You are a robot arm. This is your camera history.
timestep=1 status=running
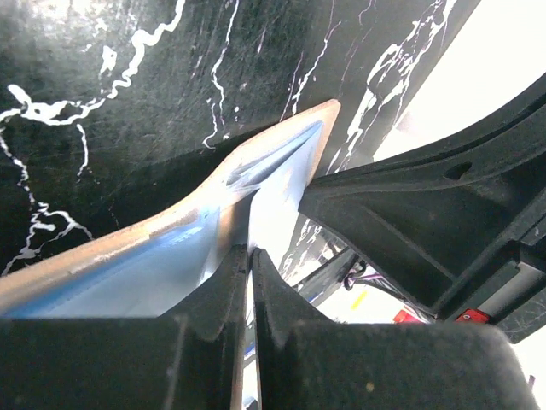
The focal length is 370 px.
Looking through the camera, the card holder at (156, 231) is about 108 millimetres away.
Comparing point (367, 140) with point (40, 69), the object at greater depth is point (367, 140).
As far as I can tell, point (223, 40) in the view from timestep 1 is 90 millimetres from the camera.
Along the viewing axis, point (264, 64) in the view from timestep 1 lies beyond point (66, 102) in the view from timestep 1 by 37 millimetres.
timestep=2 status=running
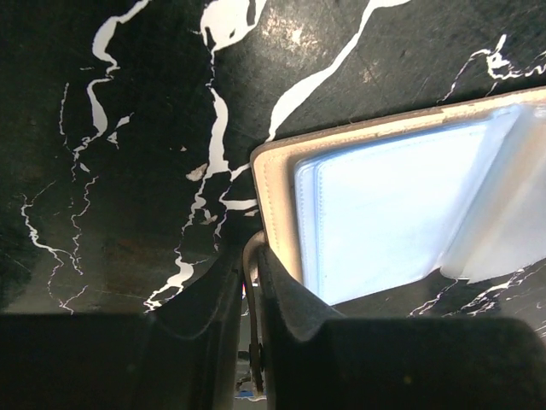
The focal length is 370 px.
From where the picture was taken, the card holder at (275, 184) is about 118 millimetres away.
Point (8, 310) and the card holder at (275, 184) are 126 millimetres apart.
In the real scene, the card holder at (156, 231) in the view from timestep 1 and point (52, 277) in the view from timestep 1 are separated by 30 millimetres, point to point.
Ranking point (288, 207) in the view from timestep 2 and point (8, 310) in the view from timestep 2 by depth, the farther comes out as point (8, 310) in the view from timestep 2.
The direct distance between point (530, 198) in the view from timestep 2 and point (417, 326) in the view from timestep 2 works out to 139 millimetres.
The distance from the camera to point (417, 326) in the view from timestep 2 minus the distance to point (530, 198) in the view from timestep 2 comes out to -110 millimetres.
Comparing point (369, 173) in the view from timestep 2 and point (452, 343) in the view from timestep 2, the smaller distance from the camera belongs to point (452, 343) in the view from timestep 2.
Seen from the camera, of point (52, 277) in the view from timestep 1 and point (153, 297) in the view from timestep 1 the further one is point (153, 297) in the view from timestep 1.
